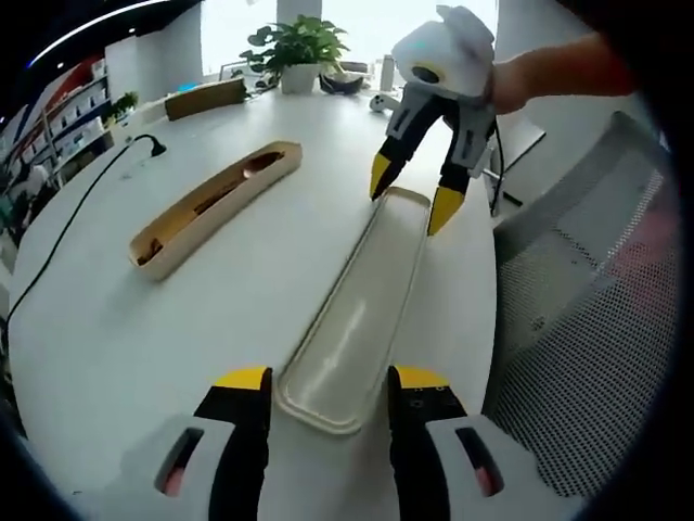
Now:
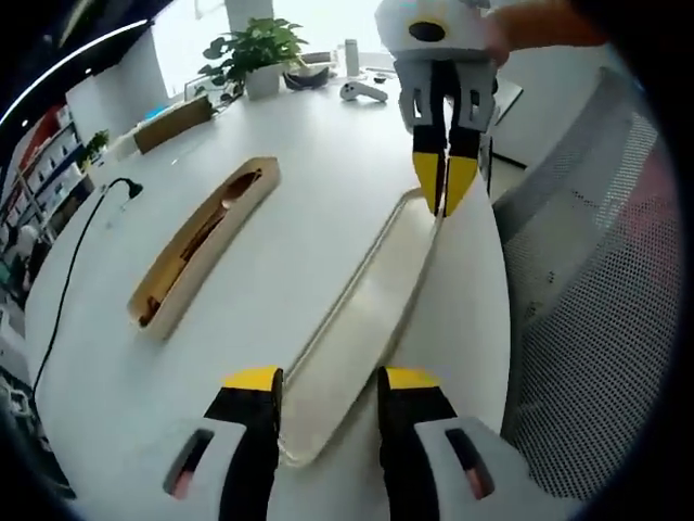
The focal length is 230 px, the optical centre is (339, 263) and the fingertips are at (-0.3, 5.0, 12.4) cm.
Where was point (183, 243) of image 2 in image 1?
[198, 199]
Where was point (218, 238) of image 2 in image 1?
[233, 200]
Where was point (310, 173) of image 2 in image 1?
[330, 165]
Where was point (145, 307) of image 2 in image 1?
[147, 248]
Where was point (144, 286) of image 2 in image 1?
[152, 228]
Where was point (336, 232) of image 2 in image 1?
[344, 218]
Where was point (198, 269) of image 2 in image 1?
[208, 224]
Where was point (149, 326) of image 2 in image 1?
[146, 266]
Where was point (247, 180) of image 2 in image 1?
[270, 158]
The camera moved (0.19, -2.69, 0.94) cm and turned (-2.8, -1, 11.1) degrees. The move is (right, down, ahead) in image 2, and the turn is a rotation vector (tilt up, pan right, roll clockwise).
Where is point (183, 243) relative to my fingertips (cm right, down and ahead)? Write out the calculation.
In image 1: (198, 199)
Lens distortion: too large to triangulate
Estimated depth ~ 19.0 cm
Right of the camera ~ -15.6 cm
Down from the camera ~ -2.0 cm
From the fingertips = (right, down, depth) - fingertips = (-15.6, -2.0, 19.0) - (-0.3, 5.0, 12.4) = (-15.3, -7.0, 6.6) cm
If I closed now, would that point be between the fingertips? no
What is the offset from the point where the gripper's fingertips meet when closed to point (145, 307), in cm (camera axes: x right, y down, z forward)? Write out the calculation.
In image 1: (147, 248)
Lens distortion: too large to triangulate
Estimated depth ~ 14.8 cm
Right of the camera ~ -17.3 cm
Down from the camera ~ 4.0 cm
From the fingertips = (right, down, depth) - fingertips = (-17.3, 4.0, 14.8) - (-0.3, 5.0, 12.4) = (-17.0, -1.0, 2.4) cm
If I closed now, would that point be between the fingertips? no
